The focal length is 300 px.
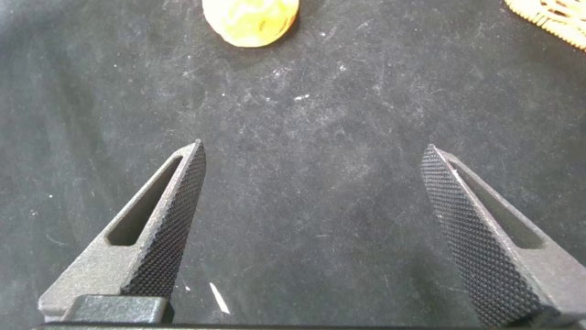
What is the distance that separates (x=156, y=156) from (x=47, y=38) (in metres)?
0.23

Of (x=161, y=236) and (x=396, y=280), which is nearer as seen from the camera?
(x=161, y=236)

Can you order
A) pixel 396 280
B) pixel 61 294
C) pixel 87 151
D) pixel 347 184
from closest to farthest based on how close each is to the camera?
1. pixel 61 294
2. pixel 396 280
3. pixel 347 184
4. pixel 87 151

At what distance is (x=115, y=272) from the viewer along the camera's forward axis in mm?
71

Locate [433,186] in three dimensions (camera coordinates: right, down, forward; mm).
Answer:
(57, 7, 118)

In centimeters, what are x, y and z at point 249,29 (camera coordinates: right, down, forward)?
(-3.1, -10.5, 22.4)

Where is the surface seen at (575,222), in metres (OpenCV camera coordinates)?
(0.148, 0.028, 0.154)

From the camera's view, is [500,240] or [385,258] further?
[385,258]

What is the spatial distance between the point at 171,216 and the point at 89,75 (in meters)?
0.27

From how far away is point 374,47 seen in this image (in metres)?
0.21

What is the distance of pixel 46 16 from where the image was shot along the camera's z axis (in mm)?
338

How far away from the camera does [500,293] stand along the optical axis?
79 millimetres

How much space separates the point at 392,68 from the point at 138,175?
0.21 metres

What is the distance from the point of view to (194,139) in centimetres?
23.1

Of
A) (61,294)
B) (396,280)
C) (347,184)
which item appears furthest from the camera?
(347,184)

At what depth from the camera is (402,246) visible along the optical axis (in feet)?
0.56

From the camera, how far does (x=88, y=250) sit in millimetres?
77

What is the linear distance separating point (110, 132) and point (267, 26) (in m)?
0.16

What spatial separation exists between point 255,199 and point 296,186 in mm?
29

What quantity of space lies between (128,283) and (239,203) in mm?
136

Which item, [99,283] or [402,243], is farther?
[402,243]

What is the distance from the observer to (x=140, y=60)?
27.6 centimetres

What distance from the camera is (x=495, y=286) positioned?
0.265ft
